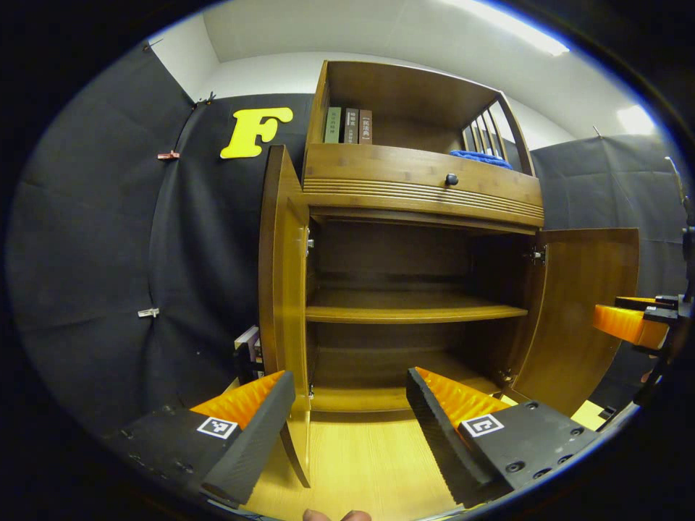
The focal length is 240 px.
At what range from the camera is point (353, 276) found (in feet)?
2.555

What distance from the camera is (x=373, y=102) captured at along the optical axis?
704 mm

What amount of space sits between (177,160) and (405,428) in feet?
4.590

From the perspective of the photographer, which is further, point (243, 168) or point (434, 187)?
point (243, 168)

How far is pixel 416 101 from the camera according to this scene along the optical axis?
0.664 m

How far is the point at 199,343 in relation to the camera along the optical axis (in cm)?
81.7

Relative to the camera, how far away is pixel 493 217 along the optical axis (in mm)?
420

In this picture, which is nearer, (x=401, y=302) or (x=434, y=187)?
(x=434, y=187)

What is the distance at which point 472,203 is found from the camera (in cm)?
42.5

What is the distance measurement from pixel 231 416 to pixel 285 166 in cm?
18.3

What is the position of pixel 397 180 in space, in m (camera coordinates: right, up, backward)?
(0.098, 0.180, -0.427)

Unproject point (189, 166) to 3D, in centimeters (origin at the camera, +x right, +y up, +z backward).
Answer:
(-69.1, 46.9, -76.2)

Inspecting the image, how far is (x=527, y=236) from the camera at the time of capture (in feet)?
1.515

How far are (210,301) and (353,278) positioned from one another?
23.79 inches

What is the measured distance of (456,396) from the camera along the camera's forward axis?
9.3 cm

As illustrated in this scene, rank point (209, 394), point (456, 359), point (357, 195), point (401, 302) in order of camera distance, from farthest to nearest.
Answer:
point (209, 394)
point (456, 359)
point (401, 302)
point (357, 195)

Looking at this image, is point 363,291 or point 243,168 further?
point 243,168

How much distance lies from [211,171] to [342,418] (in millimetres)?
1131

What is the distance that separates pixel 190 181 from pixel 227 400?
40.45 inches

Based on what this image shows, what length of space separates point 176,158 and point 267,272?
3.444 ft

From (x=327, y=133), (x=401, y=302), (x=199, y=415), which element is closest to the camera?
(x=199, y=415)

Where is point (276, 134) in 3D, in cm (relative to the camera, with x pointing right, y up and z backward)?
(-30.9, 62.8, -84.6)

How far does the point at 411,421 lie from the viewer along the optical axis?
0.487m
